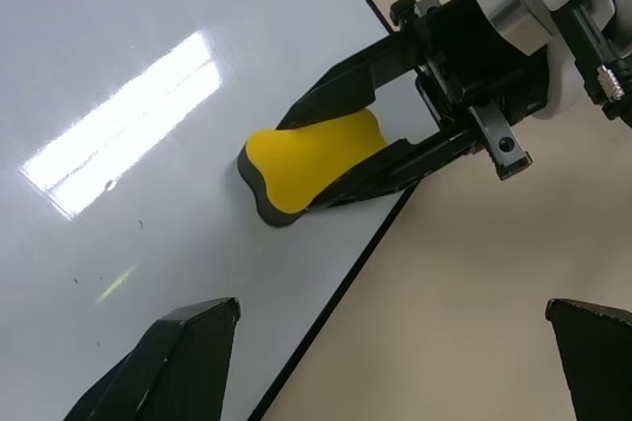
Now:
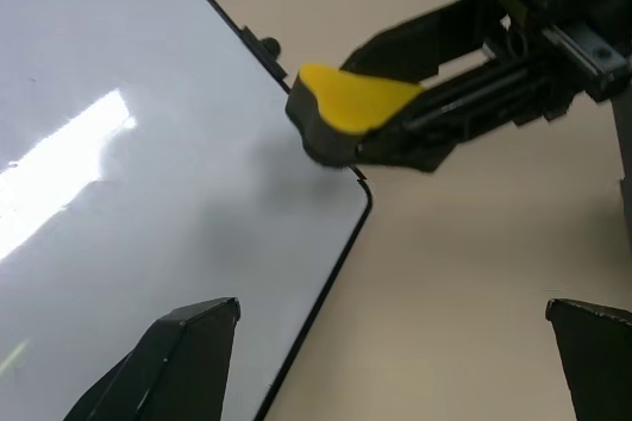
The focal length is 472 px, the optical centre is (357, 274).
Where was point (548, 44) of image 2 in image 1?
moved
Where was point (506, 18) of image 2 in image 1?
moved
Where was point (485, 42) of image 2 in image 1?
moved
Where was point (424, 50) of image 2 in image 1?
moved
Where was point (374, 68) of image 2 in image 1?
moved
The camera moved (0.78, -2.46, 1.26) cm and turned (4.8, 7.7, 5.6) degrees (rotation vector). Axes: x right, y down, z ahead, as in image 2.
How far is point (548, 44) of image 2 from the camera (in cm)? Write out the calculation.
In image 1: it moved, so can't triangulate
Estimated depth ≈ 15.9 cm
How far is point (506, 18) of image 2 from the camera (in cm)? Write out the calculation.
In image 1: it moved, so can't triangulate
Estimated depth ≈ 17.8 cm
